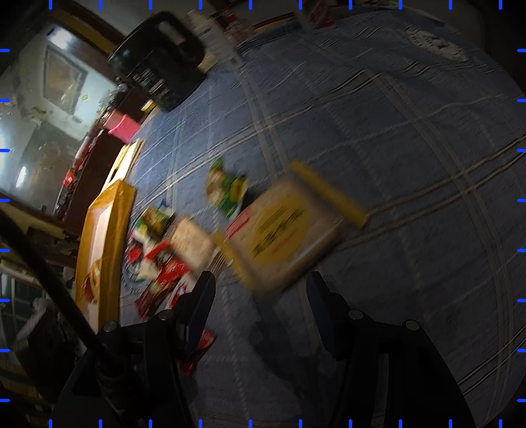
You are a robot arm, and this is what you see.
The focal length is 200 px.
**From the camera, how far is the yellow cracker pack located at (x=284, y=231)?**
It's roughly 14.4 cm from the lens.

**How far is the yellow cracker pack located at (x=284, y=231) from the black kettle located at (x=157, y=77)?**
Around 45.0 cm, point to point.

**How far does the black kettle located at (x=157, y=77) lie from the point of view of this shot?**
Maybe 32.4 cm.

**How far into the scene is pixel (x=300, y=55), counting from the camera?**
About 24.8 cm.

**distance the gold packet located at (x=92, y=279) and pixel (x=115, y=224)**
It's about 13.0 cm.

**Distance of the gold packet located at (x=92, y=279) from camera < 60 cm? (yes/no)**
Yes.

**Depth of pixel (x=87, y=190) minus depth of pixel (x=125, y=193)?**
The gap is 67.8 cm.

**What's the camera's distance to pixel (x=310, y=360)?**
I'd estimate 11.9 cm.

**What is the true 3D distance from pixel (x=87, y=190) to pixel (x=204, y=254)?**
Straight line: 140.0 cm.

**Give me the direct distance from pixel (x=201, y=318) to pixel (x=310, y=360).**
Just about 8.9 cm.

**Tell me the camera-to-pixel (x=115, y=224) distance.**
That's 28.4 cm.

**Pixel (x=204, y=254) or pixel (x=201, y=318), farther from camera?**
That would be pixel (x=204, y=254).

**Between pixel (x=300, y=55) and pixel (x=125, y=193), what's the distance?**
Roughly 39.2 cm.

